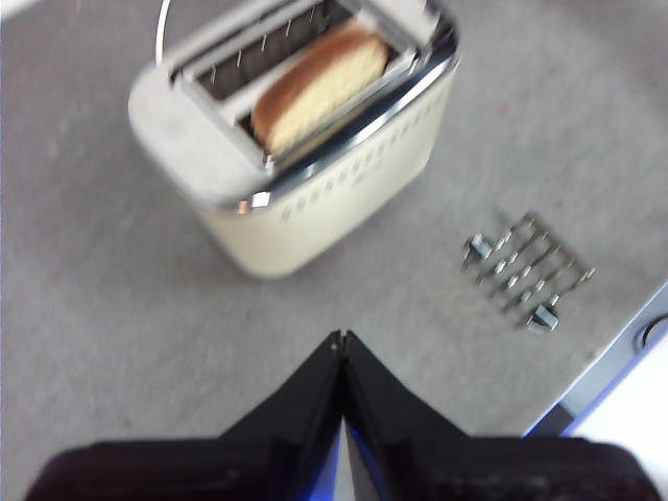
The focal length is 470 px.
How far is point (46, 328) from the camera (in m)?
0.47
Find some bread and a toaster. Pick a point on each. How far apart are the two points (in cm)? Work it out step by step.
Bread: pixel (347, 57), depth ≈ 33.5 cm
Toaster: pixel (275, 209), depth ≈ 33.3 cm
Gap in the image plane ≈ 11.8 cm
Depth gap = 33.5 - 33.3 = 0.2 cm
Distance = √(gap in the image plane² + depth gap²) = √(11.8² + 0.2²) = 11.8 cm
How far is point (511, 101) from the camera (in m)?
0.56
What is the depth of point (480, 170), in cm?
52.9
